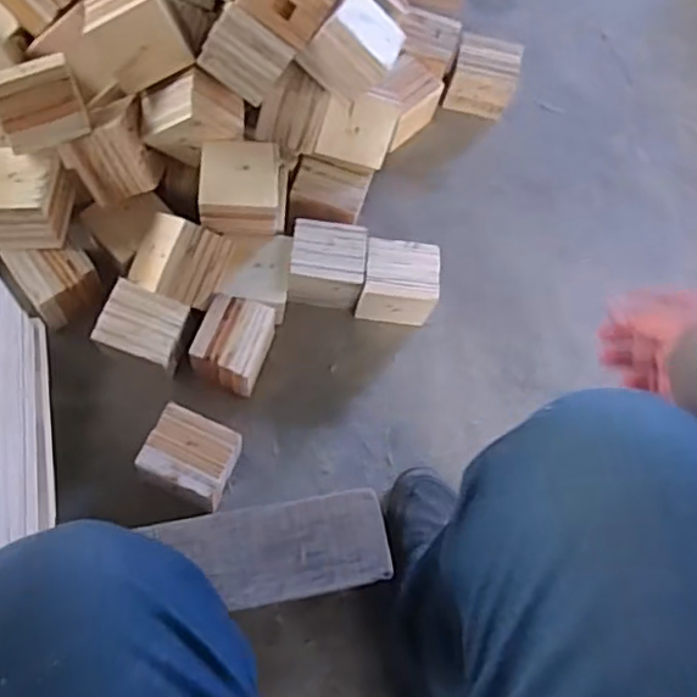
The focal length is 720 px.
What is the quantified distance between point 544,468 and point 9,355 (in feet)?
1.65

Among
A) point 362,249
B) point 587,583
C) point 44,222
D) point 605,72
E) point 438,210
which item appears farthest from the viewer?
point 605,72

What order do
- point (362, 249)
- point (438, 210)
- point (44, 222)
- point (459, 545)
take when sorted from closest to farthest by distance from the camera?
point (459, 545)
point (44, 222)
point (362, 249)
point (438, 210)

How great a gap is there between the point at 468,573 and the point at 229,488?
454 millimetres

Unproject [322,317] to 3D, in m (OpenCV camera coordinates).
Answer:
(-0.036, -0.043, 0.972)

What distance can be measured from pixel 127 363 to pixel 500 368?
490mm

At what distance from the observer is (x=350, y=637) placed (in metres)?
0.85

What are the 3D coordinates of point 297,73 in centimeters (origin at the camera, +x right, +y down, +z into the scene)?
(-6.2, -33.9, 85.6)

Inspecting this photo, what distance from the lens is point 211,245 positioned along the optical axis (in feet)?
2.81

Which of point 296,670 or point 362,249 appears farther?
point 362,249

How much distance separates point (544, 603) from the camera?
0.42 m

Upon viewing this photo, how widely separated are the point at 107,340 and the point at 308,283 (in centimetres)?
26.1

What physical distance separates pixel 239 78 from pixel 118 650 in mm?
652

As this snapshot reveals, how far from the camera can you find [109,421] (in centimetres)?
87.1

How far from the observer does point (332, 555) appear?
2.541 feet

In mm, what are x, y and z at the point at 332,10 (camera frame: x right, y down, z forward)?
(-19, -401, 818)

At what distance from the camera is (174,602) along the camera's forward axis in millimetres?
437

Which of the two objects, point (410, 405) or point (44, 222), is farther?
point (410, 405)

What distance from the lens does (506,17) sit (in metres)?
1.23

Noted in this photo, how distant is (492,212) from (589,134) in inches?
8.94

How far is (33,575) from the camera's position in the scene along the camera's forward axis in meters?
0.41

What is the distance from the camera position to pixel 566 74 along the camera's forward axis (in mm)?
1187

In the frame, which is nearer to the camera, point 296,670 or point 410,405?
point 296,670
